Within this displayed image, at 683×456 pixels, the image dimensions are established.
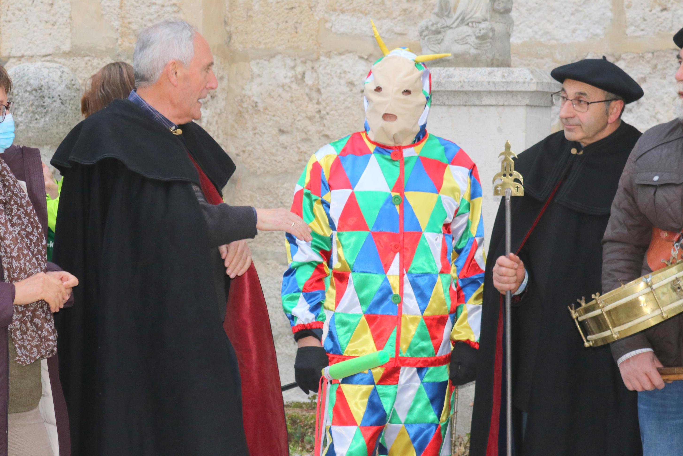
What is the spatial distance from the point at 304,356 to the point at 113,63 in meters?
1.41

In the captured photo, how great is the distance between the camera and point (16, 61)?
252 inches

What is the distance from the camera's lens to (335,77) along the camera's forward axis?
642 cm

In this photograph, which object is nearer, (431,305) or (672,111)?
(431,305)

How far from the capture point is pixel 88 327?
3.14 metres

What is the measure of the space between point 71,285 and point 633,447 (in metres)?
1.81

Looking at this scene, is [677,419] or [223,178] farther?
[223,178]

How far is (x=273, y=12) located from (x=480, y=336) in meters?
3.67

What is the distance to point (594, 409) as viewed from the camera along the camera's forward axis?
3.34m

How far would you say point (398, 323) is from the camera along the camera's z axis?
315 cm

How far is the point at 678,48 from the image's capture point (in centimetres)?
575

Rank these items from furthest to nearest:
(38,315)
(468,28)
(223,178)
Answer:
(468,28)
(223,178)
(38,315)

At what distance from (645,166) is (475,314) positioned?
69 cm

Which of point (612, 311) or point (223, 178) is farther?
point (223, 178)

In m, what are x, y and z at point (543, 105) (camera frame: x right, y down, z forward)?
(0.82, -0.49, 4.16)

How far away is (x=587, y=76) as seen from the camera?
3.26 meters

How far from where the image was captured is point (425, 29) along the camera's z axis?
4.34 m

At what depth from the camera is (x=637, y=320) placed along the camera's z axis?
2877 mm

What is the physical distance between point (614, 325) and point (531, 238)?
586 millimetres

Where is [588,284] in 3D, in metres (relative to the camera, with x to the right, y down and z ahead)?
(0.79, 0.18, 3.33)

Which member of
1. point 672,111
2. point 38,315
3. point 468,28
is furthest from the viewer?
point 672,111

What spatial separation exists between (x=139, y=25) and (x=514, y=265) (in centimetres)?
365

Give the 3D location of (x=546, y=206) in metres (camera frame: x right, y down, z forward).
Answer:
(0.68, -0.07, 3.41)
